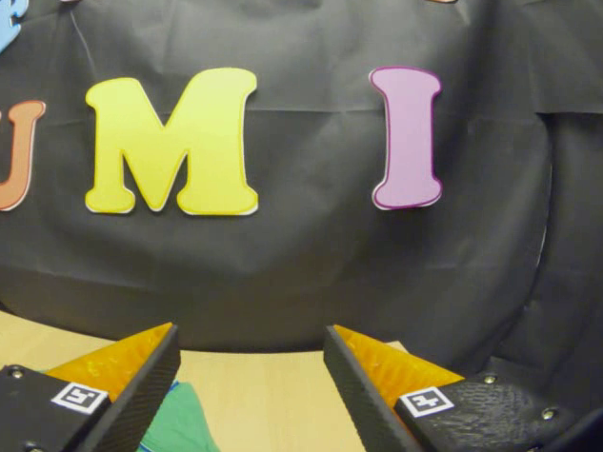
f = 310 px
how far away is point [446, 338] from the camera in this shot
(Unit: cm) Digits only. 67.2
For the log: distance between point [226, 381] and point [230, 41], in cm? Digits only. 77.0
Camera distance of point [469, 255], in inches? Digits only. 24.7
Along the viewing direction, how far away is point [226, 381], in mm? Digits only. 510
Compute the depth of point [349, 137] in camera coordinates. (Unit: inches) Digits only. 21.6
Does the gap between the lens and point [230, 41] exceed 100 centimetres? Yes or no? No.
